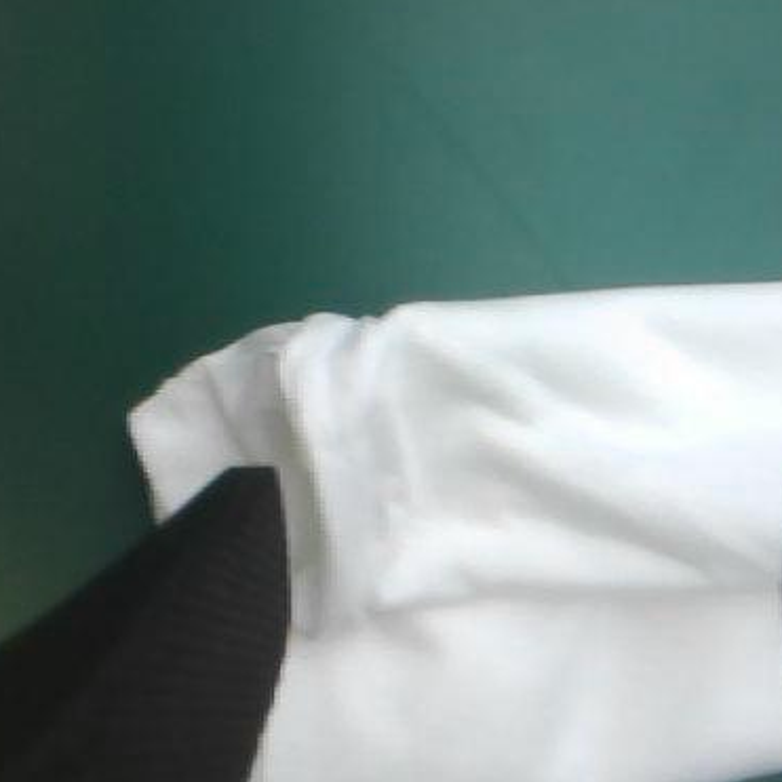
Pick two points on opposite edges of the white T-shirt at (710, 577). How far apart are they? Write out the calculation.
Actual size ≈ 12.9 cm
Opposite edges: (670, 288), (738, 778)
Size in the image = √((738 − 670)² + (778 − 288)²) = 495 px
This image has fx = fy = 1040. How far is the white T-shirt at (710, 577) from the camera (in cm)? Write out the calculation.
Depth = focal length × actual size / size in the image = 1040 × 12.9 / 495 = 27.1 cm
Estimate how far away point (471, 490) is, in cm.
27.4
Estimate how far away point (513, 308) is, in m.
0.28
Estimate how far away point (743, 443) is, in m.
0.28
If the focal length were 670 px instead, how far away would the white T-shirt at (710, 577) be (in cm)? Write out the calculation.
Depth = focal length × actual size / size in the image = 670 × 12.9 / 495 = 17.5 cm
